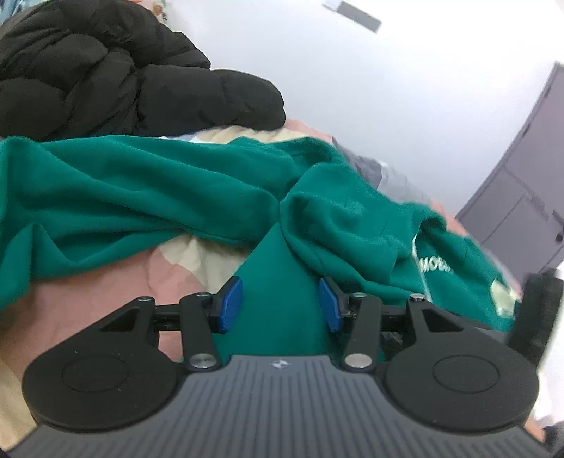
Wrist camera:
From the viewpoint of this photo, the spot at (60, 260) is 15 centimeters away.
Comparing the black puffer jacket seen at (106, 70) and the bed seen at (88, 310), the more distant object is the black puffer jacket.
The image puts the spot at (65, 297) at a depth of 15 centimeters.
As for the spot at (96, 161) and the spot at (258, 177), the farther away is the spot at (258, 177).
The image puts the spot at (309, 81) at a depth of 140 centimeters.
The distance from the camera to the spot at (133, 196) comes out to 20 centimeters.
